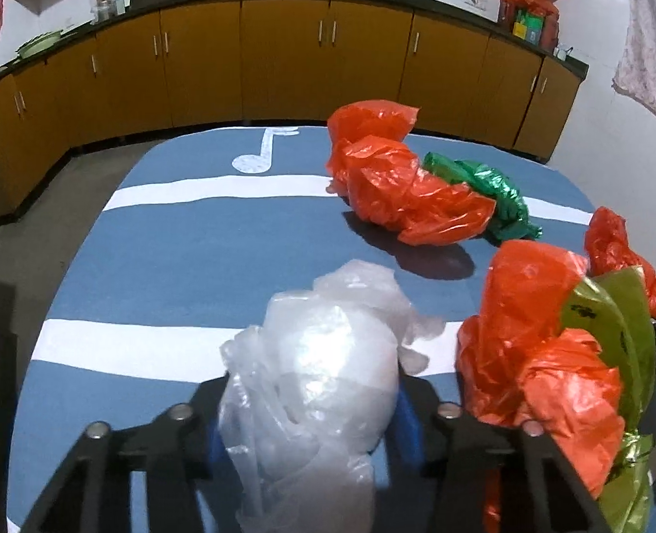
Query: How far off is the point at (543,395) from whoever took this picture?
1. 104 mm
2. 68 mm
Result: 2.
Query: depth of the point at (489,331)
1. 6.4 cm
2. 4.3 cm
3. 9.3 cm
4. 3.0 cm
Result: 3.
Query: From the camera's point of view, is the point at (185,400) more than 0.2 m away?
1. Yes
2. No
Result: 2.
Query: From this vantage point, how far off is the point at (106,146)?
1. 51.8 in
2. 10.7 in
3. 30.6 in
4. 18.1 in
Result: 1.
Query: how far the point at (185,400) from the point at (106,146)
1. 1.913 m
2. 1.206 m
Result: 1.
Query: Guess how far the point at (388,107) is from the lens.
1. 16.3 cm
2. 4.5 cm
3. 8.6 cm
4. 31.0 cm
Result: 1.
